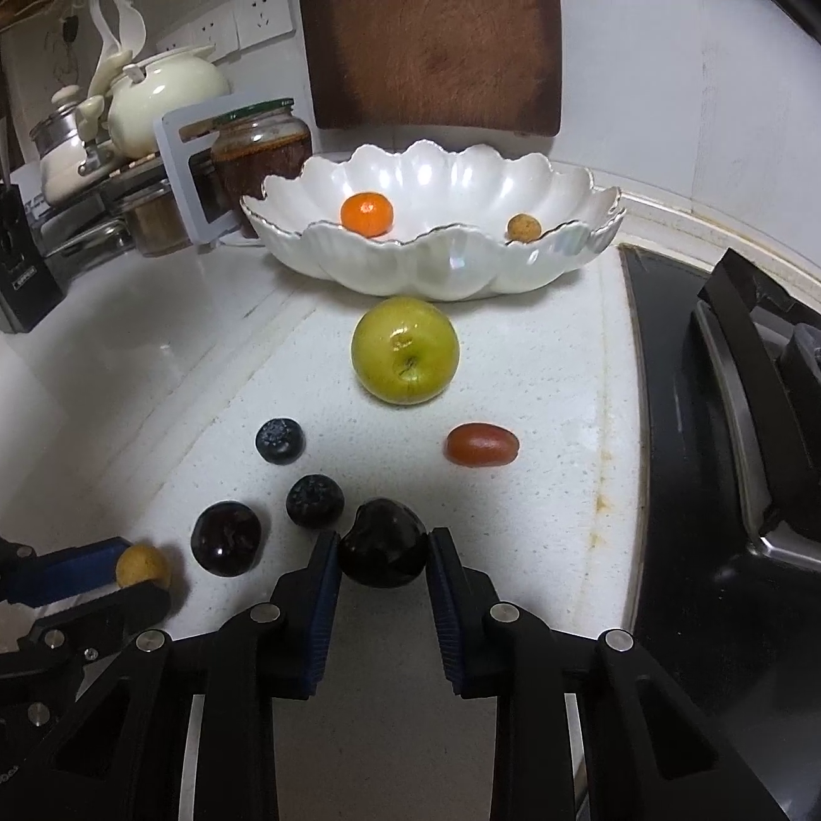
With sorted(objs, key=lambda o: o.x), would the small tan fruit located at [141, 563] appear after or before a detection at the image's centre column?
before
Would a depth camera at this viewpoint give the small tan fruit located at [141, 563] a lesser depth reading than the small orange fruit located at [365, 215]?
yes
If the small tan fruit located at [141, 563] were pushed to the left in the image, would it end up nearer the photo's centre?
no
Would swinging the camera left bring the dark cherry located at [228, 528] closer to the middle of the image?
yes
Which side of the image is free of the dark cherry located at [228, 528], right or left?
right
